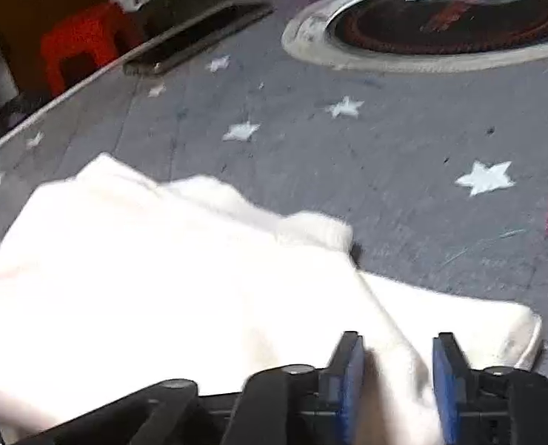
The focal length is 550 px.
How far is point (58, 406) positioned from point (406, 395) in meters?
0.113

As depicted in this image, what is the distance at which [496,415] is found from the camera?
87mm

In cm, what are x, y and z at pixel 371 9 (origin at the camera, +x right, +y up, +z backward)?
(8.8, 20.7, -50.0)

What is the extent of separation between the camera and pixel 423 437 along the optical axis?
129 mm

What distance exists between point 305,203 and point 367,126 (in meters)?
0.073

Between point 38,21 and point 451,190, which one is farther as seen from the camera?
point 38,21

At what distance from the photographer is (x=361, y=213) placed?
0.825 feet

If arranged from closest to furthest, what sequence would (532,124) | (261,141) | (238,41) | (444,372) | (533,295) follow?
(444,372), (533,295), (532,124), (261,141), (238,41)

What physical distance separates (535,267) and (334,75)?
0.237 metres

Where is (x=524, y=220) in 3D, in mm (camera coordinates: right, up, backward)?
(105, 1, -216)

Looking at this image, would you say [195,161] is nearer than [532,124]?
No

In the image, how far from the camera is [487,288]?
194 mm

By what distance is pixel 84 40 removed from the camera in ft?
6.217

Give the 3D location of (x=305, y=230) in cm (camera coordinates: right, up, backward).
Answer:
(1.3, -0.3, -23.2)

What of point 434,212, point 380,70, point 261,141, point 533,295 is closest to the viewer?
point 533,295

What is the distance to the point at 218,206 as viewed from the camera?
0.850 feet

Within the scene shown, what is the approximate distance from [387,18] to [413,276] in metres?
0.336

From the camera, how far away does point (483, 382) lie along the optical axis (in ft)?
0.312

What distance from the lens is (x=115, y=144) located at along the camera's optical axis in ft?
1.304

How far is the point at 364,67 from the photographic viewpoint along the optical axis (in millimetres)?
388

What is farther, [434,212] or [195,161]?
[195,161]

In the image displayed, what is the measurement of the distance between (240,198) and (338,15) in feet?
1.047

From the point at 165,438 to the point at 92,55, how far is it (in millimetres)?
2078
